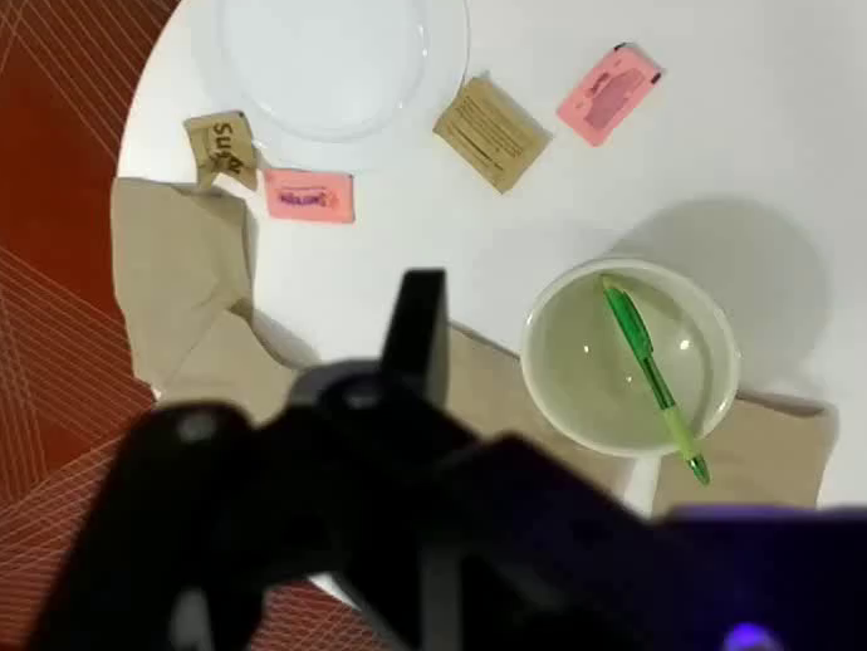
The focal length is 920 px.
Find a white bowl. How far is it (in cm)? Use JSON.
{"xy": [582, 372], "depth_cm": 60.9}
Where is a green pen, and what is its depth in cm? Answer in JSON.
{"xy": [627, 316], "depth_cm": 59.4}
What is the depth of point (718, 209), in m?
0.58
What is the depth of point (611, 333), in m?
0.61
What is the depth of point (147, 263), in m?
0.66
